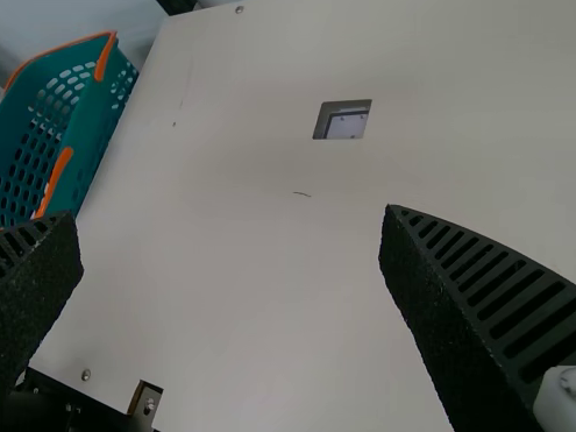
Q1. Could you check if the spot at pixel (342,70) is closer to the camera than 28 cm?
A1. no

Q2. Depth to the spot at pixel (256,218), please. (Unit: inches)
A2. Roughly 20.7 in from the viewpoint.

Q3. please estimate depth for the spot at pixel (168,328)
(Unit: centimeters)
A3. That's 51.8 cm.

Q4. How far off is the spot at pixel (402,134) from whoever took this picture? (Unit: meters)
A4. Roughly 0.484 m from the viewpoint.

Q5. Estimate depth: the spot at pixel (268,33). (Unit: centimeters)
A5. I'd say 64.8 cm.

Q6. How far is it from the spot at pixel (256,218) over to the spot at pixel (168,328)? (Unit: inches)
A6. Just about 6.4 in.

